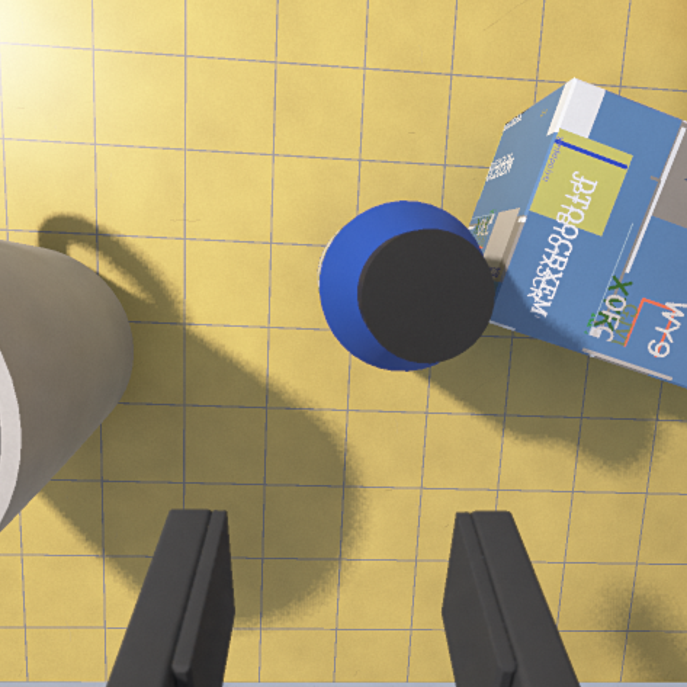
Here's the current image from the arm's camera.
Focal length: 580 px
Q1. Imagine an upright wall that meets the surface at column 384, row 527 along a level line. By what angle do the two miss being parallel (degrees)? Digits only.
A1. 90

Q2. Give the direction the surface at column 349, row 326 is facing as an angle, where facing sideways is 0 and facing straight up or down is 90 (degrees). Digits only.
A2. 26

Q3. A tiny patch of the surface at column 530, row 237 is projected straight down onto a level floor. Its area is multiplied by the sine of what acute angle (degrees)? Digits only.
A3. 90

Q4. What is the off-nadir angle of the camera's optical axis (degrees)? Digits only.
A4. 9

